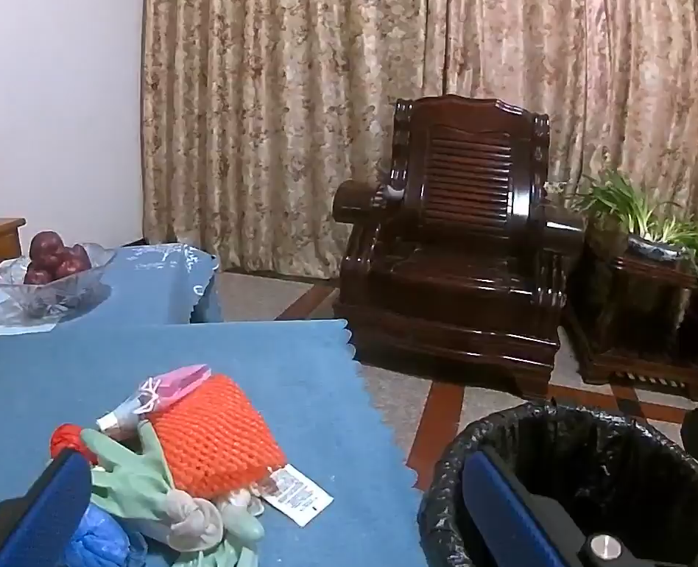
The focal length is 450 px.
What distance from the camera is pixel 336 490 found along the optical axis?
1.299 feet

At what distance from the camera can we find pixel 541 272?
141.4 centimetres

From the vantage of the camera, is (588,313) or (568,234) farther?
(588,313)

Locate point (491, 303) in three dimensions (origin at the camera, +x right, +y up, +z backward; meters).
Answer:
(0.464, -0.055, -1.422)

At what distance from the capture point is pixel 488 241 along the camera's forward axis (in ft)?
6.24

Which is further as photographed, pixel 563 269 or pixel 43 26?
pixel 43 26

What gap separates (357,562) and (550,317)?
124.6cm

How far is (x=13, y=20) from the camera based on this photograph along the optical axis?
4.555 feet

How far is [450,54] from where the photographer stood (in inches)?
75.48

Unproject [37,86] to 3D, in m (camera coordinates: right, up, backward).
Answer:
(-1.431, 1.004, -1.645)

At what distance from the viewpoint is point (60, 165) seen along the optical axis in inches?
74.78

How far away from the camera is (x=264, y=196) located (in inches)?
96.33

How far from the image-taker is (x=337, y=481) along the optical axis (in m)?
0.41

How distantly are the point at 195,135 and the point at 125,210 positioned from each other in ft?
2.04

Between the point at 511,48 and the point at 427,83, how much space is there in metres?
0.46

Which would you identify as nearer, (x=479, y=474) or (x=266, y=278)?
(x=479, y=474)

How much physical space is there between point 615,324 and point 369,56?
63.97 inches

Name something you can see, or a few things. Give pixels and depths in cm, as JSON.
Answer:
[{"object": "gloves", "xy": [195, 531], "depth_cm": 27.7}]
